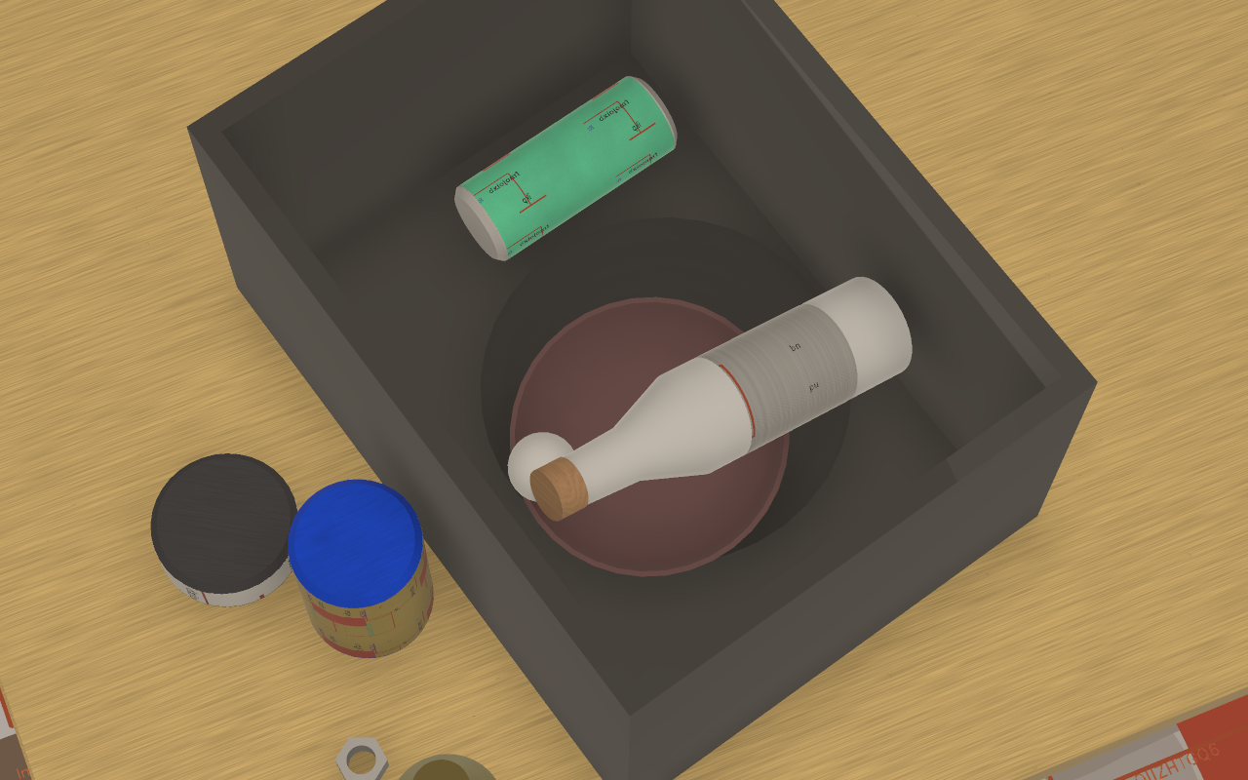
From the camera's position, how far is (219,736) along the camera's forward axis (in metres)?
1.616

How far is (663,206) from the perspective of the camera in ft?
5.685

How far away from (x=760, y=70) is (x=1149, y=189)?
0.299 metres

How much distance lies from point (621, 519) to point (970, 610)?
0.689ft

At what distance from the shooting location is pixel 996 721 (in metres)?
1.621

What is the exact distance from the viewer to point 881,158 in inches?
59.26

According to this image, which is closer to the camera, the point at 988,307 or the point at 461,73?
the point at 988,307

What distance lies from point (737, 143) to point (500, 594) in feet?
1.102

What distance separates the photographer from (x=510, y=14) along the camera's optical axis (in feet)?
5.303

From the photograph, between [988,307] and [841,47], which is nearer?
[988,307]

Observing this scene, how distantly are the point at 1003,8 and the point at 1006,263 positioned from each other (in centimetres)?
17.6

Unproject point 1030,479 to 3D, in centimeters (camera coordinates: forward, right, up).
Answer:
(155.8, 22.4, -4.9)

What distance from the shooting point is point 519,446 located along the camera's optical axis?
1.594 metres

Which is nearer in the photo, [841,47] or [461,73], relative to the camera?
[461,73]

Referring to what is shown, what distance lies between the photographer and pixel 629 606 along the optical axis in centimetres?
164.2

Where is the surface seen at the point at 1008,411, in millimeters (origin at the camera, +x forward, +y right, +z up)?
(1561, 212, -12)

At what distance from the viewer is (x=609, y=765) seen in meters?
1.552

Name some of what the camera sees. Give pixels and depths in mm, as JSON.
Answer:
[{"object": "bottle", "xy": [738, 396], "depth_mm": 1527}]
